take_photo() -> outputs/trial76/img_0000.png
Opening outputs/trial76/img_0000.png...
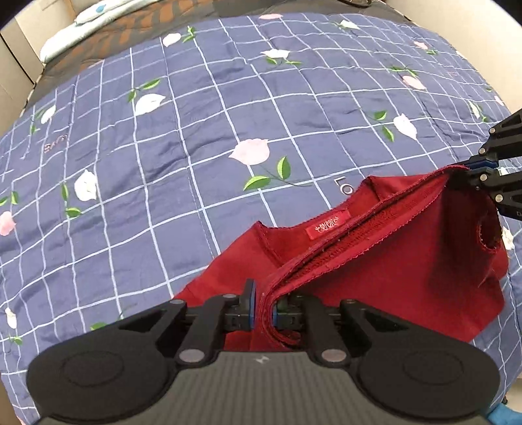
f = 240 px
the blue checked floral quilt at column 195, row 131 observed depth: 309 mm
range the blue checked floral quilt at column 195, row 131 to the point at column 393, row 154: 287 mm
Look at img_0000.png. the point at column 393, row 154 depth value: 312 mm
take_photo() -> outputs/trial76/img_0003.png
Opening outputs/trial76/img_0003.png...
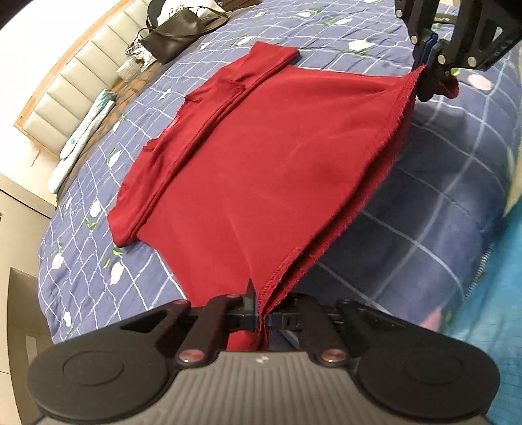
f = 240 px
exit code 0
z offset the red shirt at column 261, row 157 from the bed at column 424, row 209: 99 mm
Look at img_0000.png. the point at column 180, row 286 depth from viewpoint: 256 mm
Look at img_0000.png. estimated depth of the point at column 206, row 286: 239 mm
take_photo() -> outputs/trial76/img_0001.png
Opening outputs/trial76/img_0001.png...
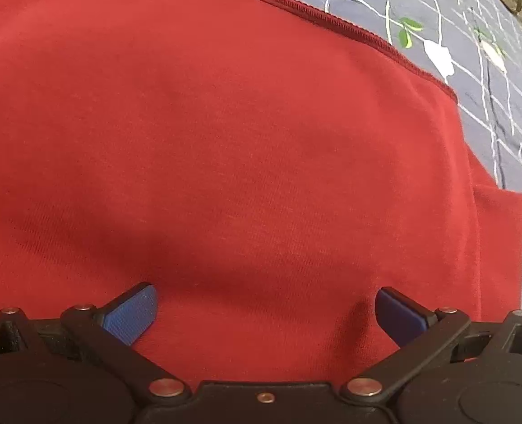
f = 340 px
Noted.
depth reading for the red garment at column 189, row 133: 149 mm
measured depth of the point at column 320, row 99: 185 mm
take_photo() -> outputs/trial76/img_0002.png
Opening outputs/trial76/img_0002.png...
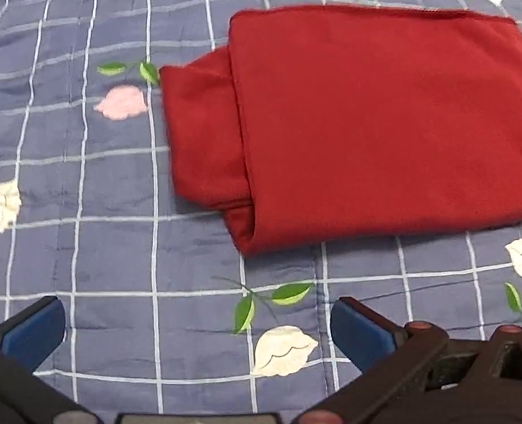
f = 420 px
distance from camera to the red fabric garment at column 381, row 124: 368 mm
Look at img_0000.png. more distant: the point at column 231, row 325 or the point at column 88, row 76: The point at column 88, row 76
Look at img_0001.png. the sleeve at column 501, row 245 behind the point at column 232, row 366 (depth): 74 mm
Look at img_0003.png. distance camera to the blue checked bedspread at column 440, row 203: 198 mm
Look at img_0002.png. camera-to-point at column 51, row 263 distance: 327 mm
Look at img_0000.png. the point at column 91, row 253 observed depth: 263 mm
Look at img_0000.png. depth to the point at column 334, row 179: 296 mm
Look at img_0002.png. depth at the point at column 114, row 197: 354 mm
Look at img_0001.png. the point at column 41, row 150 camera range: 122 mm
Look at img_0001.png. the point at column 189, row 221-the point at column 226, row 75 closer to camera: The point at column 189, row 221
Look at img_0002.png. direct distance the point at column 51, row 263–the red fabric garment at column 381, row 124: 318 mm
